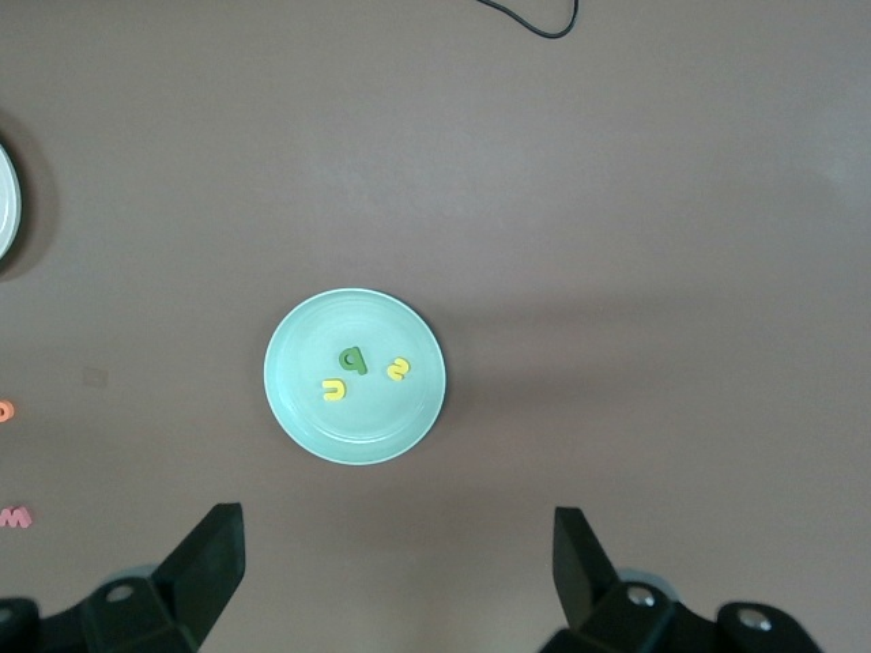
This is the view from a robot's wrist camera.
What is the forward (approach-axis) distance from the jaw tips to the blue plate at pixel [355, 377]? 43 cm from the fingertips.
The blue plate at pixel [355, 377], left of the hand or right of it? Left, no doubt.
